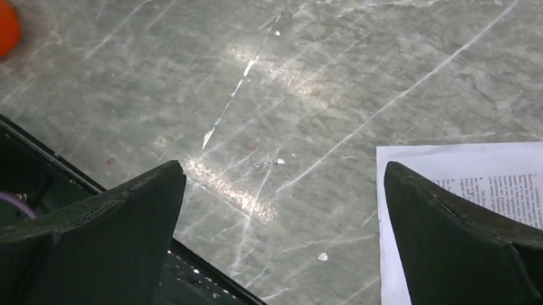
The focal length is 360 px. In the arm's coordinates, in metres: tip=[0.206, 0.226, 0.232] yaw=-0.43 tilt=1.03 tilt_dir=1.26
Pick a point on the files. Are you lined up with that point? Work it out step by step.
Files: pixel (513, 174)
Going straight down, the gripper lands at: (335, 174)
Offset right in the picture ~ 0.168 m
Offset up in the picture ~ 0.000 m
Picture right, in the arm's axes = (cos(yaw), sin(yaw)) = (cos(-0.43), sin(-0.43)) = (0.909, -0.417)
Picture up, in the arm's axes = (-sin(yaw), cos(yaw)) = (0.417, 0.909)
Move = offset right * picture right + offset up * picture up = 0.168 * (0.909, -0.417) + 0.000 * (0.417, 0.909) = (0.153, -0.070) m
New position = tip + move = (0.206, 0.226) + (0.153, -0.070) = (0.359, 0.156) m
Distance to move = sqrt(0.153**2 + (-0.070)**2) = 0.168 m
Lined up (within 0.02 m)? 0.168 >= 0.02, so no
